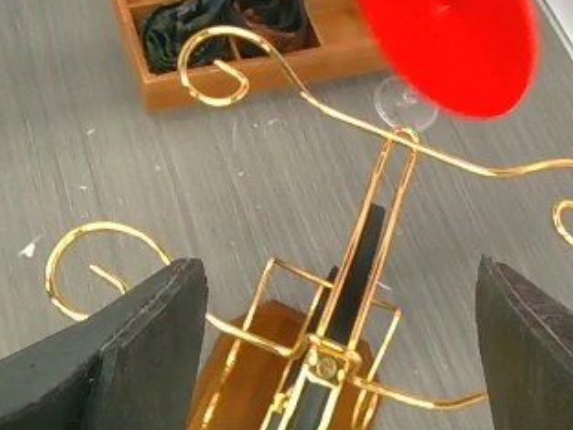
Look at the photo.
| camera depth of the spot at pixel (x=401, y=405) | 58.8 centimetres |
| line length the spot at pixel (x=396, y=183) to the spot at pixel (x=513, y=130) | 15.5 centimetres |
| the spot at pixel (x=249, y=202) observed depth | 65.0 centimetres |
